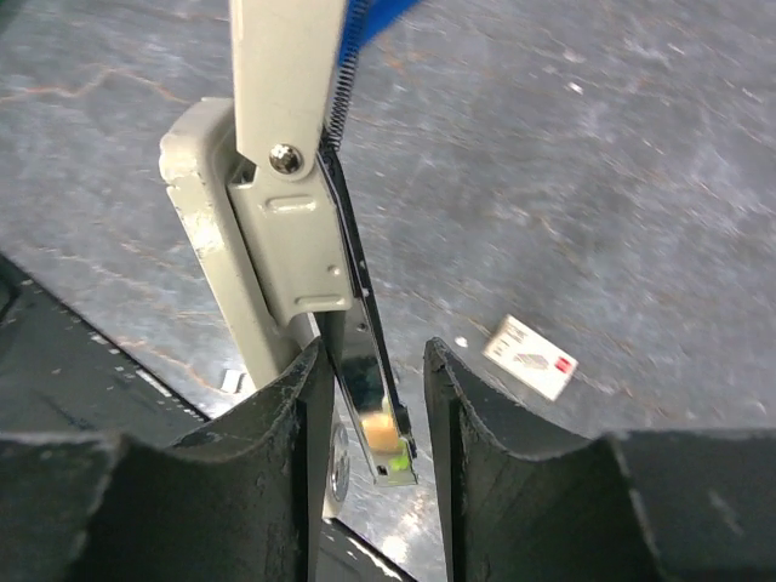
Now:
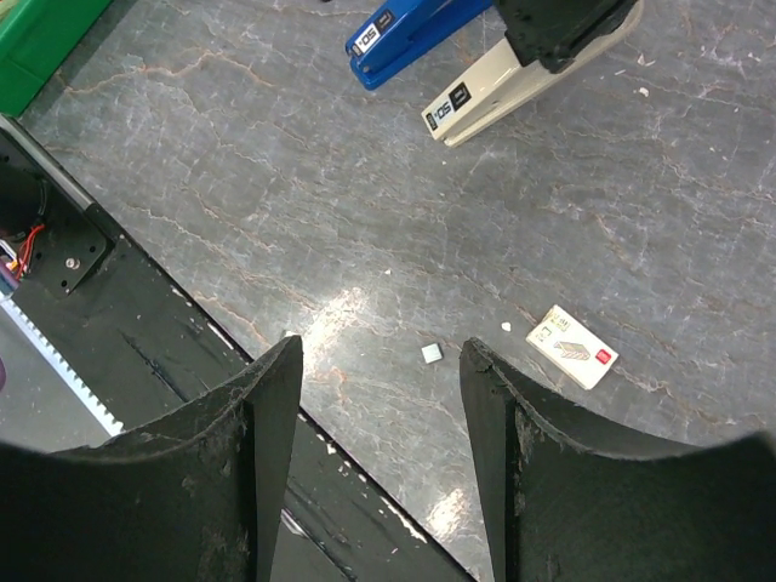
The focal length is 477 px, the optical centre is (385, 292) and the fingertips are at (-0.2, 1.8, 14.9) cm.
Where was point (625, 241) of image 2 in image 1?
[572, 243]
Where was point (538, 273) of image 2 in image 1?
[489, 283]
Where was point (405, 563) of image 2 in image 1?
out of view
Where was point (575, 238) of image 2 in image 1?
[522, 243]
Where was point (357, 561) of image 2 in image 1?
out of view
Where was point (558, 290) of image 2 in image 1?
[511, 299]
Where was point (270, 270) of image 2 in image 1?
[204, 306]
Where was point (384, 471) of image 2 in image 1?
[350, 509]
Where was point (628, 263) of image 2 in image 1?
[578, 265]
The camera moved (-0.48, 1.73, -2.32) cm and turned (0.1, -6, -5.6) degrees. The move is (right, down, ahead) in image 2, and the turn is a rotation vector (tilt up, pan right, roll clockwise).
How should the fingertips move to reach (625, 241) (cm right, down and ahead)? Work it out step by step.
In image 1: (572, 243)
Lens distortion: small
Corrected for the turn = (572, 243) rotated by (-0.1, 6, 5.6) degrees = (636, 263)
Shift in y = 263 − 241 = 22 px
Pixels from centre = 263 − 292 = -29 px
Depth = (focal length × move down − pixels from centre × move ahead) / shift = (477 × 1.73 − (-29) × (-2.32)) / 22 = (825.21 − 67.28) / 22 = 757.93 / 22 = 34.5 cm
Right of the camera = (x − centre x) × depth / focal length = (625 − 385) × 34.5 / 477 = 17.4 cm
Down from the camera = (y − centre y) × depth / focal length = (241 − 292) × 34.5 / 477 = -3.7 cm
From the fingertips = (right, down, depth) − fingertips = (17.4, -3.7, 34.5) − (-0.2, 1.8, 14.9) = (17.6, -5.5, 19.6) cm
Would closing now pinch that exact spot? no
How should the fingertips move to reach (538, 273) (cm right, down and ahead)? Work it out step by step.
In image 1: (489, 283)
Lens distortion: small
Corrected for the turn = (489, 283) rotated by (-0.1, 6, 5.6) degrees = (543, 297)
Shift in y = 297 − 273 = 24 px
Pixels from centre = 297 − 292 = 5 px
Depth = (focal length × move down − pixels from centre × move ahead) / shift = (477 × 1.73 − 5 × (-2.32)) / 24 = (825.21 − (-11.6)) / 24 = 836.81 / 24 = 34.9 cm
Right of the camera = (x − centre x) × depth / focal length = (538 − 385) × 34.9 / 477 = 11.2 cm
Down from the camera = (y − centre y) × depth / focal length = (273 − 292) × 34.9 / 477 = -1.4 cm
From the fingertips = (right, down, depth) − fingertips = (11.2, -1.4, 34.9) − (-0.2, 1.8, 14.9) = (11.4, -3.2, 20.0) cm
Would closing now pinch that exact spot? no
